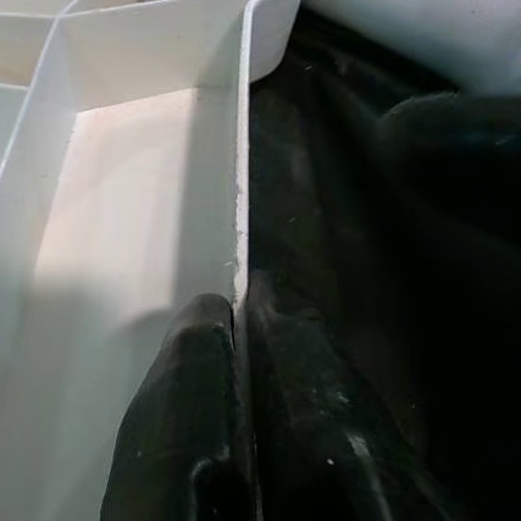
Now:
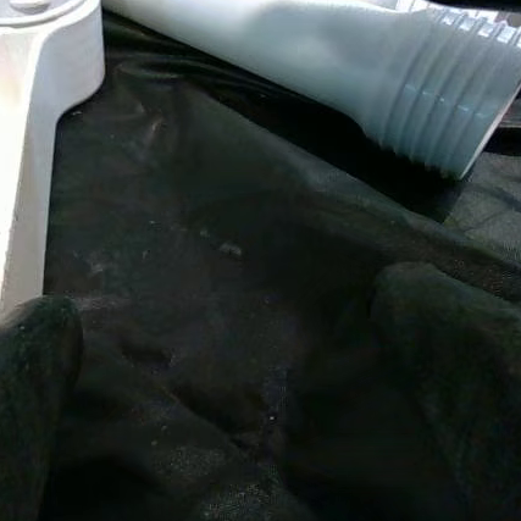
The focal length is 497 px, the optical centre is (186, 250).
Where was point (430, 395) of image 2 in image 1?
on the gripper
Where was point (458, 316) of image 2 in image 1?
on the gripper
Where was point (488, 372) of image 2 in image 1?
on the gripper
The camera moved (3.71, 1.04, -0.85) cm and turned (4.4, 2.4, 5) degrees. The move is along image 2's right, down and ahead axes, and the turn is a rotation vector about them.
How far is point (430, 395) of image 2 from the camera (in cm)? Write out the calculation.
In image 1: it moves with the camera, so can't triangulate
Depth by eye ≈ 8.2 cm
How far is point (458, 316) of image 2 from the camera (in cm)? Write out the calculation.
In image 1: it moves with the camera, so can't triangulate
Depth by eye ≈ 7.8 cm
